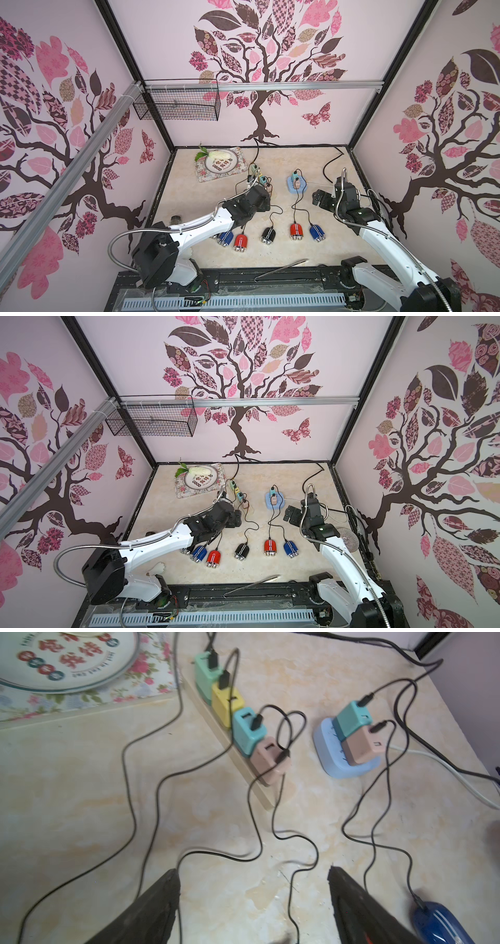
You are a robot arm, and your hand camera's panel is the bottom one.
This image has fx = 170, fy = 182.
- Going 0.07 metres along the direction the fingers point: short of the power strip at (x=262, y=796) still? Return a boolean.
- True
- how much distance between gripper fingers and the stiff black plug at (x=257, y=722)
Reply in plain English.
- 0.143 metres.
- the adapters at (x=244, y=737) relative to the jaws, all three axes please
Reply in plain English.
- 0.007 metres to the left, 0.041 metres up and 0.135 metres forward, gripper frame.
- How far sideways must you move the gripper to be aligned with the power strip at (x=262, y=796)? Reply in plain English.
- Approximately 0.016 metres to the right.
